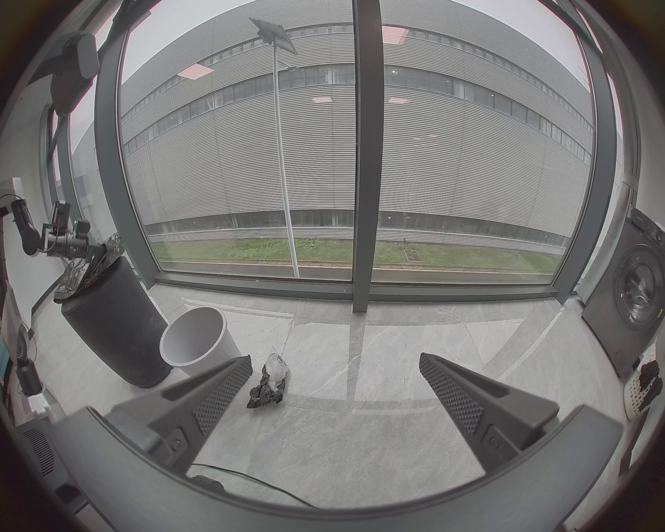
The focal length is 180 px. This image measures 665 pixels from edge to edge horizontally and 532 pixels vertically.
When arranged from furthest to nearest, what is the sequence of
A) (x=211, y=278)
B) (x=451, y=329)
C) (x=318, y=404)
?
1. (x=211, y=278)
2. (x=451, y=329)
3. (x=318, y=404)

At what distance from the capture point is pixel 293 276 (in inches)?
37.56

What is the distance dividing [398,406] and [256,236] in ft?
3.031

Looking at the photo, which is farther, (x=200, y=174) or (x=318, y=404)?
(x=200, y=174)

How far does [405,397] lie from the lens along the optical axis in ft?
1.568

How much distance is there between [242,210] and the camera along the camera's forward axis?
2.573 feet

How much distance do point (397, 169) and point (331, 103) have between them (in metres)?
0.349

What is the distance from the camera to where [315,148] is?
607 millimetres

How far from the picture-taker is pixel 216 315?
20.23 inches

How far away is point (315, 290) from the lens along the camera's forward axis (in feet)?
2.884

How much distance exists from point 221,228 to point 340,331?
78.9 centimetres

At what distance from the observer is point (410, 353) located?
0.610 meters

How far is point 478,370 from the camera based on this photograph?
0.499m

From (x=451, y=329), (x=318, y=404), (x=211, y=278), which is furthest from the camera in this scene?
(x=211, y=278)

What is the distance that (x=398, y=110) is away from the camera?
49.2 centimetres

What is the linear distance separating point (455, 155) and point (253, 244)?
100.7 centimetres

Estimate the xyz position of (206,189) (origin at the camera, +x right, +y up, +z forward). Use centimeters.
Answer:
(-61.9, 38.5, 73.3)

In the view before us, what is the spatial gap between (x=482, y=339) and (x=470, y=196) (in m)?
0.626

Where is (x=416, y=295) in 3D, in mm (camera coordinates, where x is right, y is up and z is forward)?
(413, -132, 824)

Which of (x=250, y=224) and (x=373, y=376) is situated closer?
(x=373, y=376)

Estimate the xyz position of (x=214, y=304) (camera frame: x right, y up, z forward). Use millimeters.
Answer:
(-629, -196, 856)

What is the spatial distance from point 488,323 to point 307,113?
1.197m

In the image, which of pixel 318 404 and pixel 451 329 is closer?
pixel 318 404
